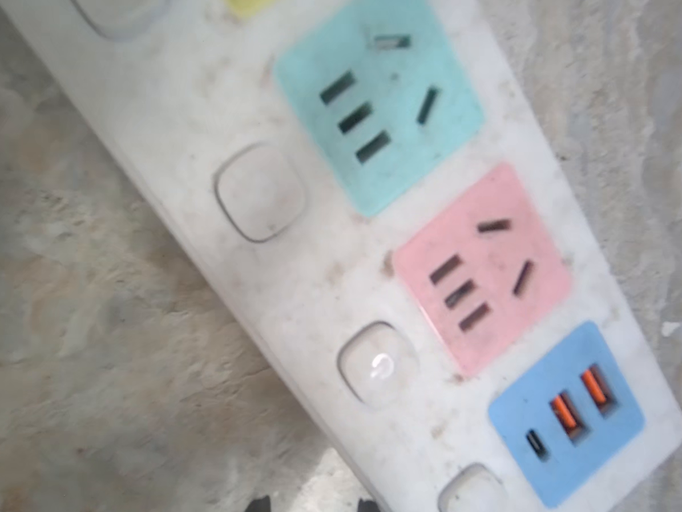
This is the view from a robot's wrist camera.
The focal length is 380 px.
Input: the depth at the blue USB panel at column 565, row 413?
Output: ~0.103 meters
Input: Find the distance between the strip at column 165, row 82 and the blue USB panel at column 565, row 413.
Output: ~0.121 meters
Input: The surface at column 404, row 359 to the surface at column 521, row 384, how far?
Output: ~0.033 meters
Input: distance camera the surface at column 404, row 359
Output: ~0.088 meters
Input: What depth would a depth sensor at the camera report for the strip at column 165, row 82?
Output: ~0.078 meters
